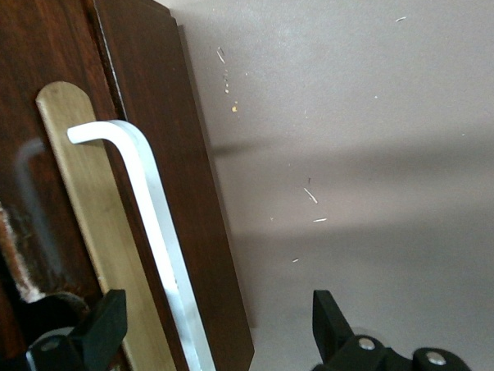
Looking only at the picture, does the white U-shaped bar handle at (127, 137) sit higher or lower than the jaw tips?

higher

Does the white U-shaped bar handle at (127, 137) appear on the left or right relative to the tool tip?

left

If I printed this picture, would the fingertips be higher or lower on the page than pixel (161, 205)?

lower

